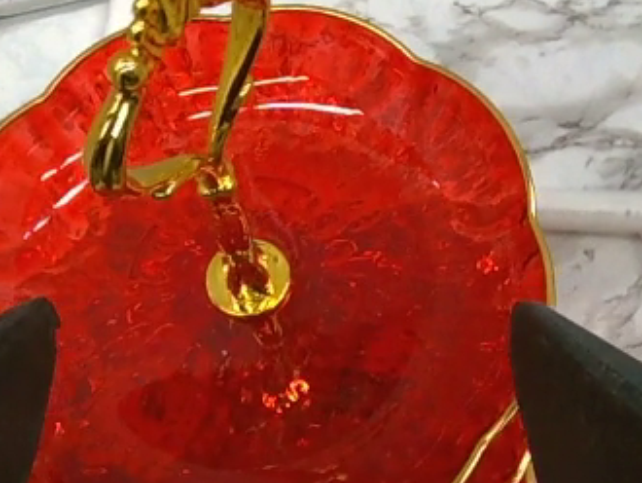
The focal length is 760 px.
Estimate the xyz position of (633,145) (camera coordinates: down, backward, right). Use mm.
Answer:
(-63, -494, 203)

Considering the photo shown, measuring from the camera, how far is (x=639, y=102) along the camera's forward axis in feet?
1.668

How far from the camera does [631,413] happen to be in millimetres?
93

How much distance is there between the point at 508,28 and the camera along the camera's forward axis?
536 mm

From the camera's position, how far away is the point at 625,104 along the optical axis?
1.666ft

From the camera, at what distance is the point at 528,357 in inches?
5.44

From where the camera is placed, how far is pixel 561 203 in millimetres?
450

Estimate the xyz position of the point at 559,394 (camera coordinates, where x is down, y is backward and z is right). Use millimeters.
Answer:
(24, -121, 38)

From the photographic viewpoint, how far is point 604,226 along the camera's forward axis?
0.453 meters

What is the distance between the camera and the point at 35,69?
0.524m

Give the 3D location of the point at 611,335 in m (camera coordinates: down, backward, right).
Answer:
(0.054, -0.440, 0.167)

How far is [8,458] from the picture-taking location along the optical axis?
0.416 ft

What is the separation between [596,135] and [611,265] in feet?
0.305
